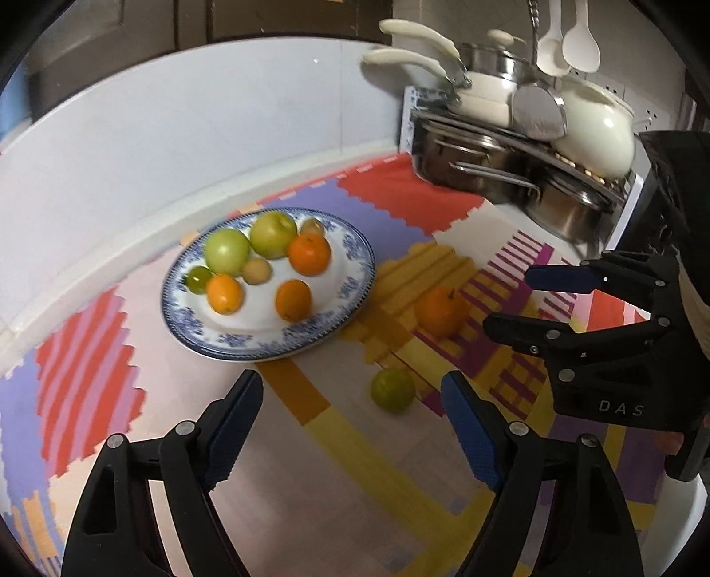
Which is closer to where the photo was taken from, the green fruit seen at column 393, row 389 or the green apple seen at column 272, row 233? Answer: the green fruit
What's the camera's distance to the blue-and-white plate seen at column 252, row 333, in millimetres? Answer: 209 millimetres
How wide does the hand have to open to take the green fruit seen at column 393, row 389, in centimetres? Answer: 2.9 centimetres
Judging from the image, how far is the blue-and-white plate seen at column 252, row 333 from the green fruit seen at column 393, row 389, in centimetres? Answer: 11.9 centimetres
